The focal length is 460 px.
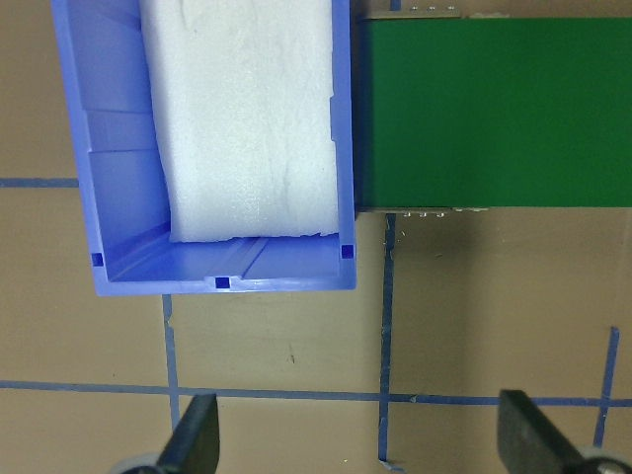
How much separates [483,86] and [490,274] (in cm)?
19.4

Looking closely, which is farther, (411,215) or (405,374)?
(405,374)

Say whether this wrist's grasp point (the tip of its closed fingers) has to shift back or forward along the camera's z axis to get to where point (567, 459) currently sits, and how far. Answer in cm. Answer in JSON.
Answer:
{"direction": "back", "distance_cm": 5.1}

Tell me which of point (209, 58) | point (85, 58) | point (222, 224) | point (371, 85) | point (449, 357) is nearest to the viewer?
point (85, 58)

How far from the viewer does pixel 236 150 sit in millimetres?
424

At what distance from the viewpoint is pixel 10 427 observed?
545 millimetres

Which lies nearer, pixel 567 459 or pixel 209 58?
pixel 567 459

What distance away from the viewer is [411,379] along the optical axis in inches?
19.74

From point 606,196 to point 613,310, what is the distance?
0.526 ft

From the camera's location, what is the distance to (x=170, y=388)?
52.0cm

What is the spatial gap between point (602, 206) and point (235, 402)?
41.7cm

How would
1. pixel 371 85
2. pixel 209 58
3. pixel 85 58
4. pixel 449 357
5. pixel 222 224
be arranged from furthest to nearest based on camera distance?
pixel 449 357
pixel 222 224
pixel 209 58
pixel 371 85
pixel 85 58

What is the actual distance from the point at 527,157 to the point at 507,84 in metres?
0.062

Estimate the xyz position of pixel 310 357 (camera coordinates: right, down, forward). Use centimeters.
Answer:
(-0.9, 13.1, 50.2)

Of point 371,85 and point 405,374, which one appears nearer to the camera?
point 371,85

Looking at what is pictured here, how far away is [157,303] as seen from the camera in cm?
49.8

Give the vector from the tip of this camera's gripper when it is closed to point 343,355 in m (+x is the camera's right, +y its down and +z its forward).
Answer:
(0.014, 0.070, 0.339)

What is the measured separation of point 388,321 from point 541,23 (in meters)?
0.305

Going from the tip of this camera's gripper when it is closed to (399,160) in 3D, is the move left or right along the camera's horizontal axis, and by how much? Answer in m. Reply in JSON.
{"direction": "right", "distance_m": 0.055}

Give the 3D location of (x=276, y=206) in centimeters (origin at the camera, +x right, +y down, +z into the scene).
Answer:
(-3.9, -3.0, 43.3)

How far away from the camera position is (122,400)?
527 mm

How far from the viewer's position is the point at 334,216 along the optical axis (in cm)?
43.3

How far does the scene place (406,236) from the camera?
466mm

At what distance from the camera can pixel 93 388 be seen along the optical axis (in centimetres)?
52.6

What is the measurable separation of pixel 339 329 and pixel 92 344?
27.7 centimetres

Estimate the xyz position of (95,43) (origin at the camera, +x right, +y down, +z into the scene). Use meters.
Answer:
(-0.167, -0.146, 0.342)

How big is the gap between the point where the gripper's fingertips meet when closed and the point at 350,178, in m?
0.188
